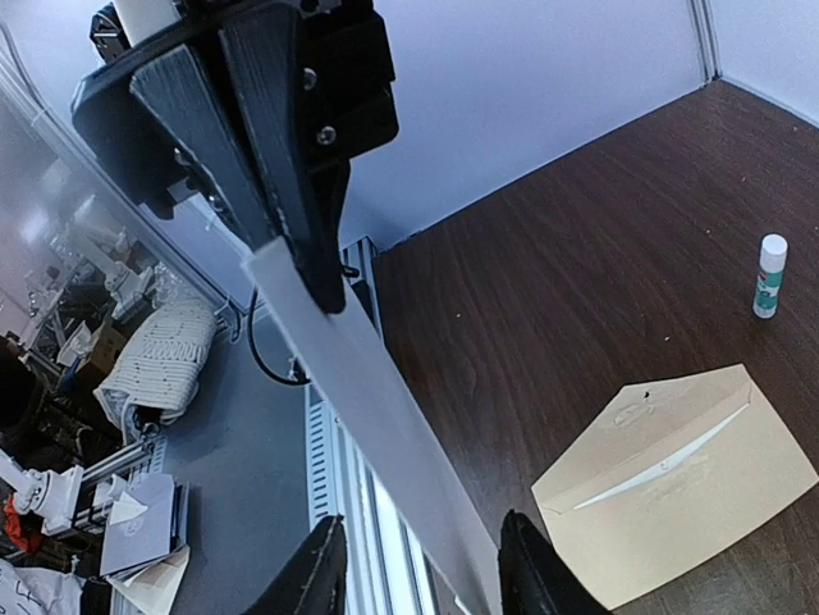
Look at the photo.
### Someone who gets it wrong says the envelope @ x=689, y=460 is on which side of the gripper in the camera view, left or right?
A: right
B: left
B

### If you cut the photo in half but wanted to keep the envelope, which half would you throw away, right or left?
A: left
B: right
A

